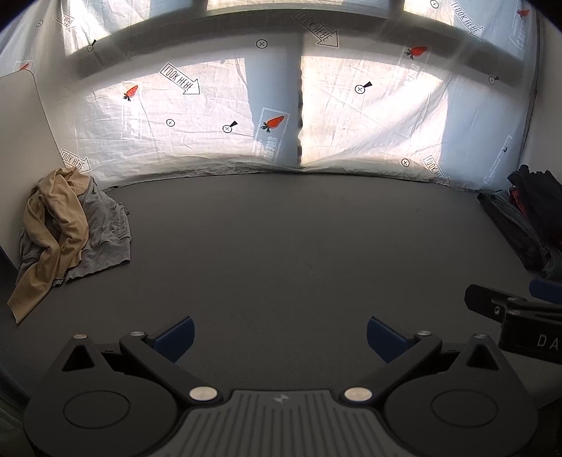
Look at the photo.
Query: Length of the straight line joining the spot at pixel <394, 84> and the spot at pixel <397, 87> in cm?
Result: 1.3 centimetres.
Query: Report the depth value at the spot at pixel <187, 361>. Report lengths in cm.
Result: 35.0 centimetres.
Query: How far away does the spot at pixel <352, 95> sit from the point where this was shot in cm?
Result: 61.9 centimetres.
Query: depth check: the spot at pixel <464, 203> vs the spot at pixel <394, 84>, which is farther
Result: The spot at pixel <464, 203>.
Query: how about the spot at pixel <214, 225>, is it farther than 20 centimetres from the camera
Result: Yes.
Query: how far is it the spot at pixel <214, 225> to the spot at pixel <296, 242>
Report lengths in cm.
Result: 20.0 centimetres.
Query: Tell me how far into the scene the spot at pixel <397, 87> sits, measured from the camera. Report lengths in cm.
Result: 57.9 centimetres.
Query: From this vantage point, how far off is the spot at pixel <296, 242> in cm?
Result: 54.6 centimetres.
